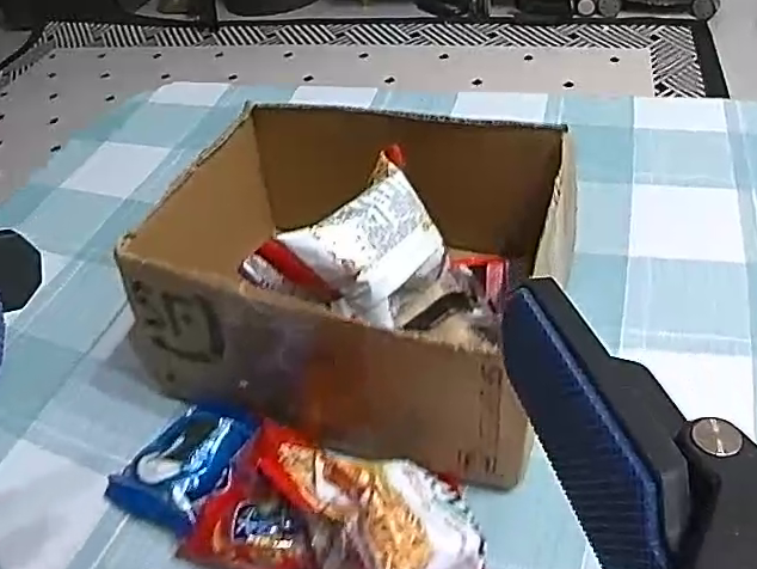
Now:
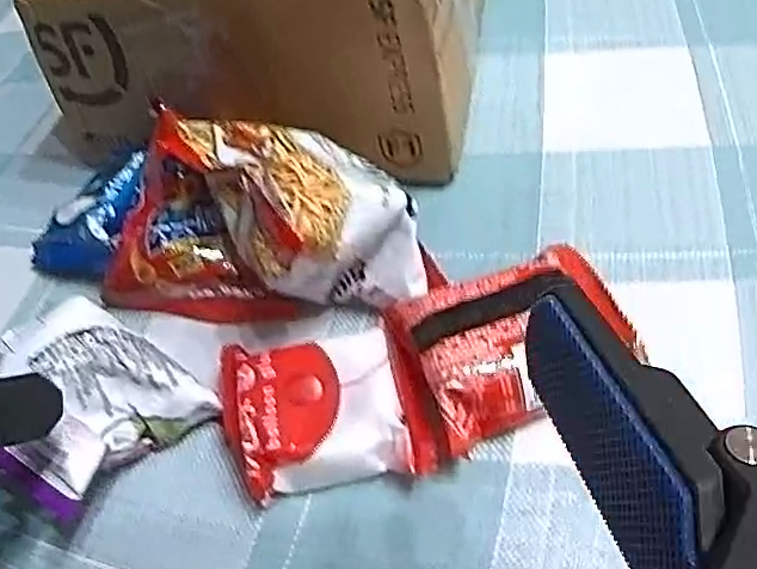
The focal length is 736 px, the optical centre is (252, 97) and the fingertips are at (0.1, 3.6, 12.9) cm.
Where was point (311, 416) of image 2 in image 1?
out of view
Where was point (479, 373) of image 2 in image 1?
out of view
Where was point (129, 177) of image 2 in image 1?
[215, 450]
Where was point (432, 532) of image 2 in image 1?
out of view
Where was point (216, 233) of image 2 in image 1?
[298, 533]
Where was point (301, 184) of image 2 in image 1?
[393, 543]
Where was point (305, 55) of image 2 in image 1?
[404, 381]
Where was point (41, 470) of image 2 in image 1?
out of view
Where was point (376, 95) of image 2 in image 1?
[465, 423]
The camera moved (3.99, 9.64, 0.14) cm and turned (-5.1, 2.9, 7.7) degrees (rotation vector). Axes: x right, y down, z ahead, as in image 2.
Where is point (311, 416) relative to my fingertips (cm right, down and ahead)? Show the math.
Match in image 1: out of view, so can't triangulate
Depth by eye ≈ 20.5 cm
Right of the camera ≈ 1.8 cm
Down from the camera ≈ 9.5 cm
From the fingertips = (right, down, depth) - fingertips = (1.8, 9.5, 20.5) - (0.1, 3.6, 12.9) = (1.7, 5.9, 7.6) cm
Between the fingers? no
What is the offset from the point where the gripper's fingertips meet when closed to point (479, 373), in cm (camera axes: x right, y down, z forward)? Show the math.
Match in image 1: out of view, so can't triangulate
Depth by eye ≈ 19.5 cm
Right of the camera ≈ 6.6 cm
Down from the camera ≈ 8.0 cm
From the fingertips = (right, down, depth) - fingertips = (6.6, 8.0, 19.5) - (0.1, 3.6, 12.9) = (6.5, 4.4, 6.6) cm
Between the fingers? no
